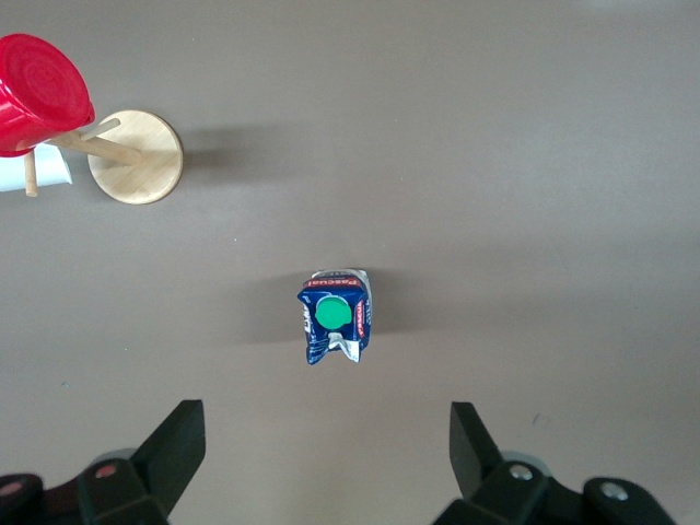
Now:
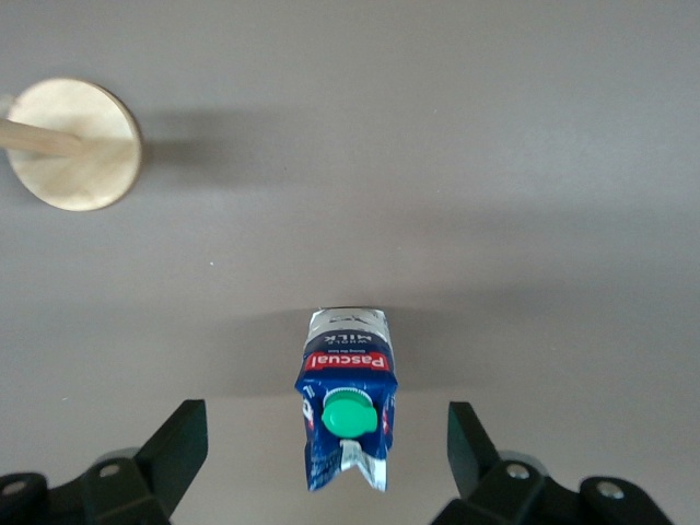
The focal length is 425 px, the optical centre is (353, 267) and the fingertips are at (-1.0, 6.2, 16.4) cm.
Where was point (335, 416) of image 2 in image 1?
[323, 313]
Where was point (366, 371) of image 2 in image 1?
[344, 286]
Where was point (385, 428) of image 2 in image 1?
[358, 323]
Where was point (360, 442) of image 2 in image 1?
[341, 333]
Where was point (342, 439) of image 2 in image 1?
[330, 331]
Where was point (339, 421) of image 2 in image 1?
[326, 317]
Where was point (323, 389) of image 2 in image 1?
[315, 298]
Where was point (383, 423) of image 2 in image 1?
[356, 317]
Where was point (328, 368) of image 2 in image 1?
[319, 286]
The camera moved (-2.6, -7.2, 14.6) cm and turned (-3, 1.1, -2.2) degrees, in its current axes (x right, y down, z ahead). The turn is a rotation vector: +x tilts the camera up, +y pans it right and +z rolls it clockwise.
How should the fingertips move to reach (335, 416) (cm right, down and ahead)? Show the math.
In image 1: (323, 313)
Lens distortion: small
Corrected for the turn = (323, 313) rotated by (3, -1.1, 2.2) degrees = (314, 289)
Parallax in y = 289 − 416 = -127 px
Pixels from centre = 289 − 267 = 22 px
Depth = (focal length × move down − pixels from centre × move ahead) / parallax = (425 × (-7.2) − 22 × 14.6) / (-127) = (-3060 − 321.2) / (-127) = -3381.2 / (-127) = 26.6 cm
Right of the camera = (x − centre x) × depth / focal length = (335 − 353) × 26.6 / 425 = -1.1 cm
Down from the camera = (y − centre y) × depth / focal length = (416 − 267) × 26.6 / 425 = 9.3 cm
From the fingertips = (right, down, depth) − fingertips = (-1.1, 9.3, 26.6) − (-1.0, 6.2, 16.4) = (-0.1, 3.1, 10.2) cm
Between the fingers? no
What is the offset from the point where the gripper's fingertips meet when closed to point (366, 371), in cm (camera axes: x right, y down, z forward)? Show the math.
In image 1: (344, 286)
Lens distortion: small
Corrected for the turn = (344, 286) rotated by (3, -1.1, 2.2) degrees = (336, 263)
Parallax in y = 263 − 371 = -108 px
Pixels from centre = 263 − 267 = -4 px
Depth = (focal length × move down − pixels from centre × move ahead) / parallax = (425 × (-7.2) − (-4) × 14.6) / (-108) = (-3060 − (-58.4)) / (-108) = -3001.6 / (-108) = 27.8 cm
Right of the camera = (x − centre x) × depth / focal length = (366 − 353) × 27.8 / 425 = 0.9 cm
Down from the camera = (y − centre y) × depth / focal length = (371 − 267) × 27.8 / 425 = 6.8 cm
From the fingertips = (right, down, depth) − fingertips = (0.9, 6.8, 27.8) − (-1.0, 6.2, 16.4) = (1.9, 0.6, 11.4) cm
Between the fingers? no
